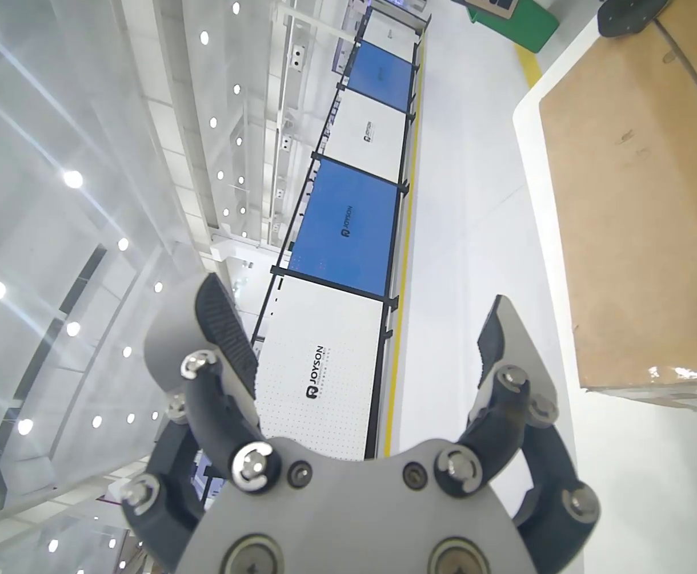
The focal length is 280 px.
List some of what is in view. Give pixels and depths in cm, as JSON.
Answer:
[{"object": "box", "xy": [631, 210], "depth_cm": 17.5}]

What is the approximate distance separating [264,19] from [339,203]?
1043.0cm

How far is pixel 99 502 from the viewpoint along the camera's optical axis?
7.845m

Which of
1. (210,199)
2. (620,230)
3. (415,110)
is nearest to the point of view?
(620,230)

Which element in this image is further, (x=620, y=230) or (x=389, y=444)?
(x=389, y=444)

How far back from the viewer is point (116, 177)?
26.181 feet

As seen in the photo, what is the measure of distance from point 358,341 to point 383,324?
0.293 m

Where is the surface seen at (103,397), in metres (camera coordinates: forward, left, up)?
(9.425, 8.650, -3.892)

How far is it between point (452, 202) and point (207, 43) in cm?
1015.6

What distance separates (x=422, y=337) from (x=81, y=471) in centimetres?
1303.7

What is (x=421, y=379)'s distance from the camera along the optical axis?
1.805 metres

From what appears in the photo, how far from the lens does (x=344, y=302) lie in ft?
7.849

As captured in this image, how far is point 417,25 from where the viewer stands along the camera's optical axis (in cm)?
472.6

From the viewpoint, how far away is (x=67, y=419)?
819.6 cm

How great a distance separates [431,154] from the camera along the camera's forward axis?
8.973 ft

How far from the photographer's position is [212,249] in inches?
494.36

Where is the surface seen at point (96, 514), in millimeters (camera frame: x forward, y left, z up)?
(7688, 7611, -6859)

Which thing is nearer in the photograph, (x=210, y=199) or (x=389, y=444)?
(x=389, y=444)
